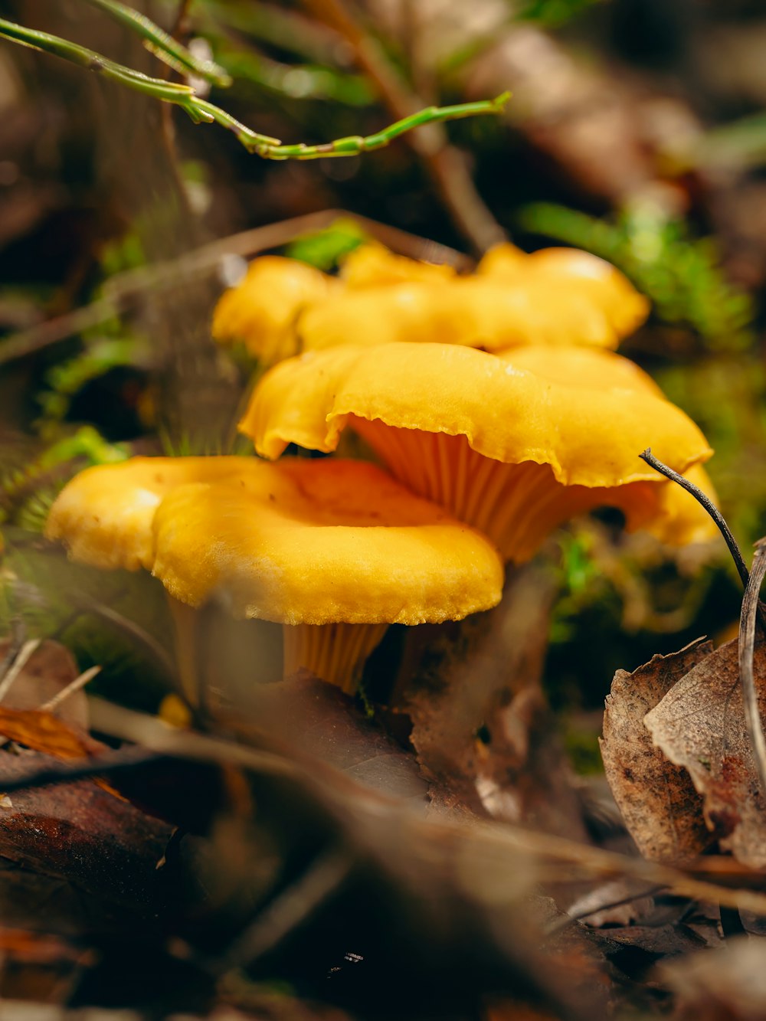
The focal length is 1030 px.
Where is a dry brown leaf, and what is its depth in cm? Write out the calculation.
Location: (648, 768)
Endpoints: (643, 665), (662, 860)
Size in pixels = sqrt((662 - 643)^2 + (860 - 665)^2) = 196 px
True size ≈ 2.2 cm
Distance from the camera = focal length * true size / size in pixels = 1030 * 2.2 / 196 = 11.6 cm
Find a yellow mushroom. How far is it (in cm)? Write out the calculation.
Location: (489, 430)
Endpoints: (253, 397), (706, 459)
Size in pixels = sqrt((706 - 253)^2 + (459 - 397)^2) = 457 px
True size ≈ 5.9 cm
Distance from the camera = focal length * true size / size in pixels = 1030 * 5.9 / 457 = 13.3 cm
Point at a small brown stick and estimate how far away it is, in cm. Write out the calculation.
Location: (707, 508)
Endpoints: (649, 447), (749, 578)
Size in pixels = sqrt((749 - 649)^2 + (578 - 447)^2) = 165 px
True size ≈ 1.9 cm
Distance from the camera = focal length * true size / size in pixels = 1030 * 1.9 / 165 = 11.9 cm
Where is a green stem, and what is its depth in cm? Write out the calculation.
Location: (387, 132)
Endpoints: (260, 155), (508, 98)
Size in pixels = sqrt((508 - 260)^2 + (155 - 98)^2) = 254 px
True size ≈ 3.3 cm
Distance from the camera = focal length * true size / size in pixels = 1030 * 3.3 / 254 = 13.4 cm
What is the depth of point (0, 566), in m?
0.149
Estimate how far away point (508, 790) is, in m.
0.142
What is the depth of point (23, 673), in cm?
14.0
